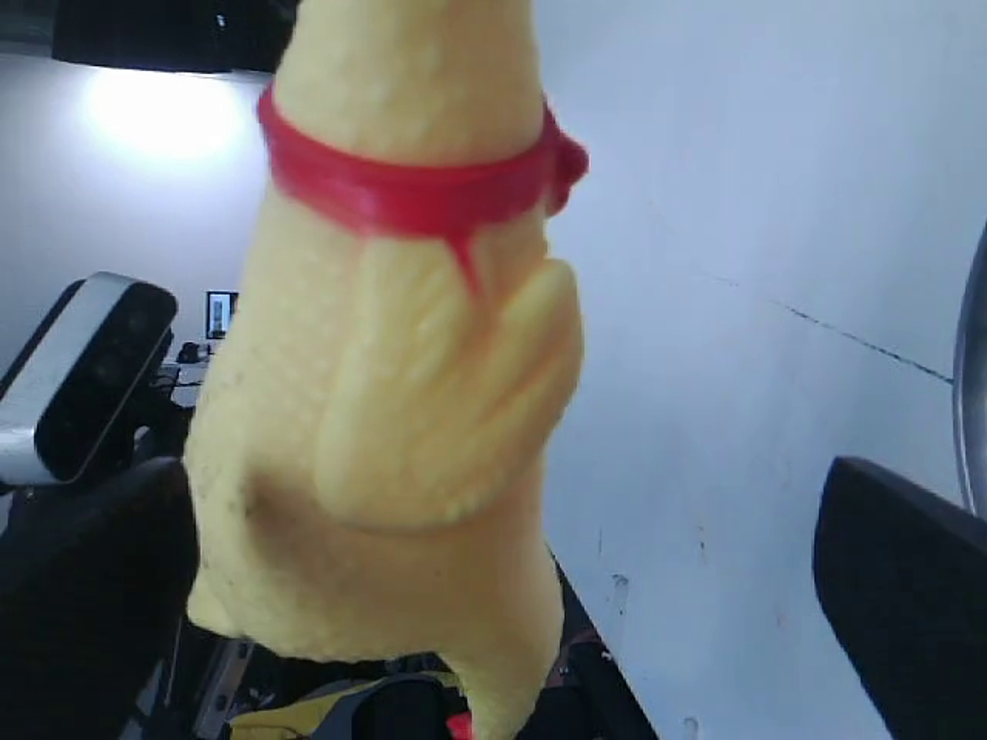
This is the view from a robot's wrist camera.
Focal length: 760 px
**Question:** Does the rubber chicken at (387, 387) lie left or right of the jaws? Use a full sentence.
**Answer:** Horizontally, the rubber chicken at (387, 387) is offset from the gripper to the left.

